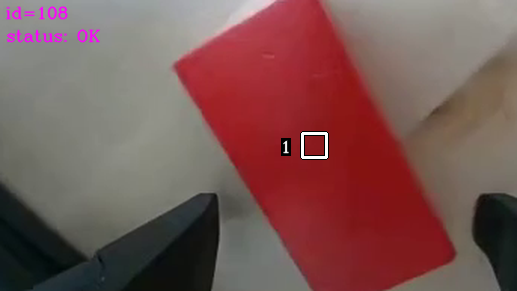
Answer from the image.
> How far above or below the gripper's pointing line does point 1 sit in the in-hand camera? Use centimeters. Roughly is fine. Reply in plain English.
The up/down offset of point 1 from the tool axis, in the gripper frame, is 2 centimeters up.
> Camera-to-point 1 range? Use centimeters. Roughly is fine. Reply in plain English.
The range from the camera to point 1 is 9 centimeters.
